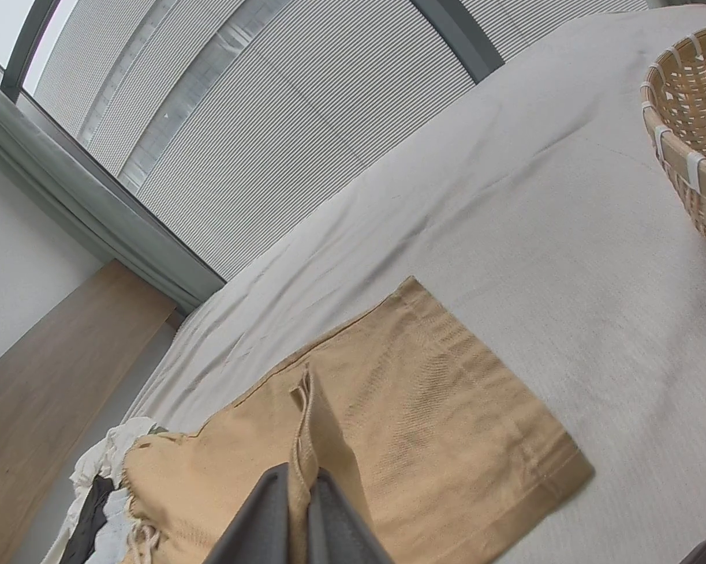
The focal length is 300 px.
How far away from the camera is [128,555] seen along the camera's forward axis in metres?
0.21

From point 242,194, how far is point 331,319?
1017 mm

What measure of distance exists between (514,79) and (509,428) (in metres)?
0.79

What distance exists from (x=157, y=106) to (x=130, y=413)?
3.972ft

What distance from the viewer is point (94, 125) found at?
0.95 metres

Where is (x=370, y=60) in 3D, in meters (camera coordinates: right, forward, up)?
(0.090, 0.954, 0.790)

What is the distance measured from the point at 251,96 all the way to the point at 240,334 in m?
0.93

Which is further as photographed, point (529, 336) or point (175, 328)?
point (175, 328)

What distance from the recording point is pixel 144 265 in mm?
1144

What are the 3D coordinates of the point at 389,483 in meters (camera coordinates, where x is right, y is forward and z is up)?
(0.027, 0.161, -0.122)

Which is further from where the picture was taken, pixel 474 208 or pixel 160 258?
pixel 160 258

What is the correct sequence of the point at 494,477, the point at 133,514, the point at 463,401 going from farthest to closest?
the point at 133,514 > the point at 463,401 > the point at 494,477

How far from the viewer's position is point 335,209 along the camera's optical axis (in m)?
0.82

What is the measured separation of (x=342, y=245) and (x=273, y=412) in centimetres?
32.4

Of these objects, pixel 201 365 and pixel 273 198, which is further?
pixel 273 198

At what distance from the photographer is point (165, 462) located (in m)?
0.27

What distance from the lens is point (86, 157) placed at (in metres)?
1.02

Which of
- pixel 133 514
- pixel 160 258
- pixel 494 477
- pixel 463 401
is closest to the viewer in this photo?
pixel 494 477

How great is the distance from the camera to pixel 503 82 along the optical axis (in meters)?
0.65

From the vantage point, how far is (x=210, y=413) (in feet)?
1.31

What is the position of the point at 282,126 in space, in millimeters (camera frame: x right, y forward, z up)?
(-249, 1060, 602)

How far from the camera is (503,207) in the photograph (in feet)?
0.98

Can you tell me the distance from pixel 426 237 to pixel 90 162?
60.93 inches
